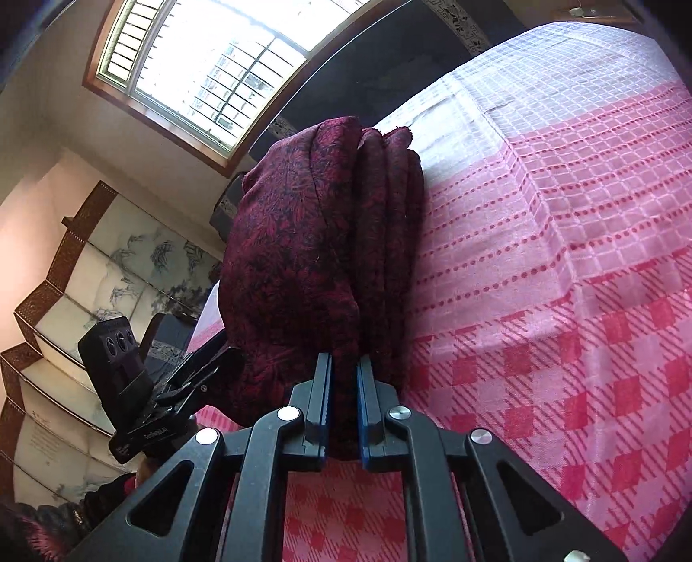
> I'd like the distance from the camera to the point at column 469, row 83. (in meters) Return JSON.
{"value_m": 0.247}
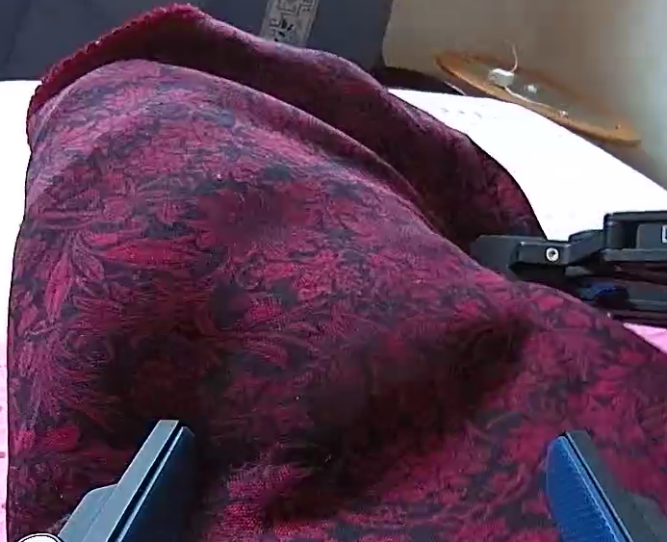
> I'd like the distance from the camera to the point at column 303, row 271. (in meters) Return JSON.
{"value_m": 0.126}
